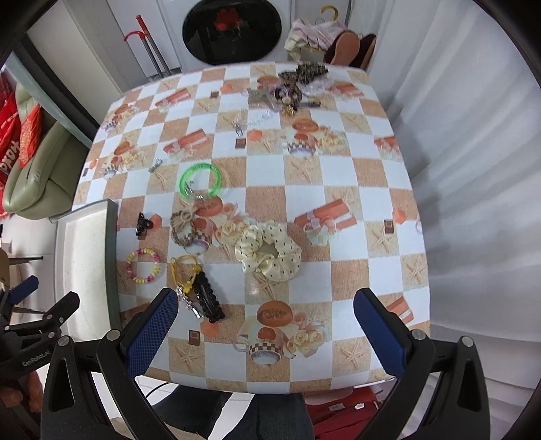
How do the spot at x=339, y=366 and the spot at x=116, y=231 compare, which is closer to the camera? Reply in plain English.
When the spot at x=339, y=366 and the spot at x=116, y=231 are compared by distance to the camera, the closer is the spot at x=339, y=366.

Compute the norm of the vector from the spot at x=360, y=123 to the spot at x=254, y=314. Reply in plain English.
As the crow flies, the spot at x=360, y=123 to the spot at x=254, y=314 is 434 millimetres.

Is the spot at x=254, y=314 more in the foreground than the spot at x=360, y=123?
yes

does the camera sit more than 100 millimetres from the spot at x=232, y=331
yes

